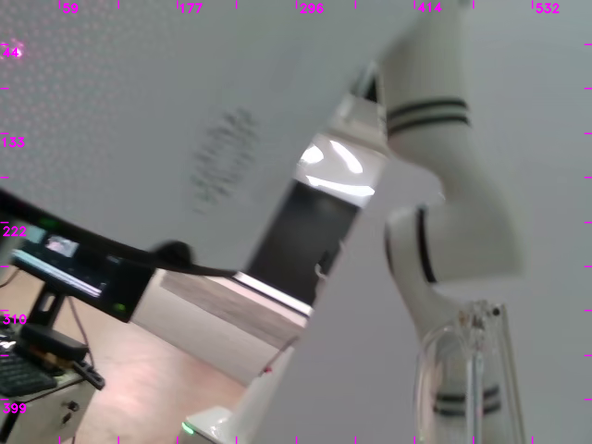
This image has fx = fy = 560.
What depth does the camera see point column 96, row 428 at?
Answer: 6.3 ft
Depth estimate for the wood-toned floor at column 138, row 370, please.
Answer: 8.6 ft
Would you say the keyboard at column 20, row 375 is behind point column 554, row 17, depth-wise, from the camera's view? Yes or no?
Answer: yes
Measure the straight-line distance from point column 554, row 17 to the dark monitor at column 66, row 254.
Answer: 3.1 ft
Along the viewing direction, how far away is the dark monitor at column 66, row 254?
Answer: 3.7 ft
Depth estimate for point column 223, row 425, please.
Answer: 6.2 ft
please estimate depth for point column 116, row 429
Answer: 6.5 ft
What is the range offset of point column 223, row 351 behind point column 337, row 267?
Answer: 9.0 ft
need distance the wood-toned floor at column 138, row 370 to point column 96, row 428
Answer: 2.3 ft
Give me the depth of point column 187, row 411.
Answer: 8.0 ft
